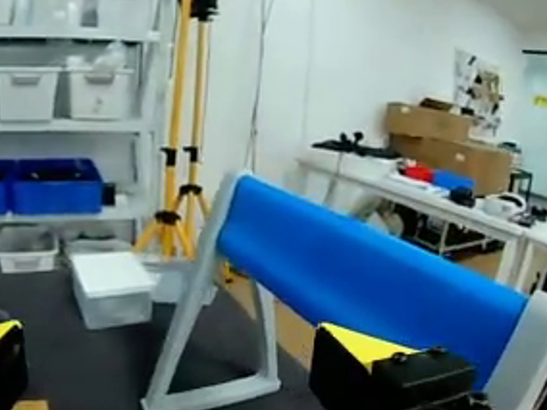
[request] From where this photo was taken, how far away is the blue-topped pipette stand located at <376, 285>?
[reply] 0.7 ft.
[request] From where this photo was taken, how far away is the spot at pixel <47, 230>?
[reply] 6.5 ft.
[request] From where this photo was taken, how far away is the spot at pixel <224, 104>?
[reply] 8.3 ft.
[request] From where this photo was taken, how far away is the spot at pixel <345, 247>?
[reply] 0.8 ft.
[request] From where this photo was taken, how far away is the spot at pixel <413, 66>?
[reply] 11.3 ft.
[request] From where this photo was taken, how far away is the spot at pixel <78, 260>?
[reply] 1.9 ft.
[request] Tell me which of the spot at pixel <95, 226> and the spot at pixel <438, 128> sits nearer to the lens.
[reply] The spot at pixel <95, 226>.
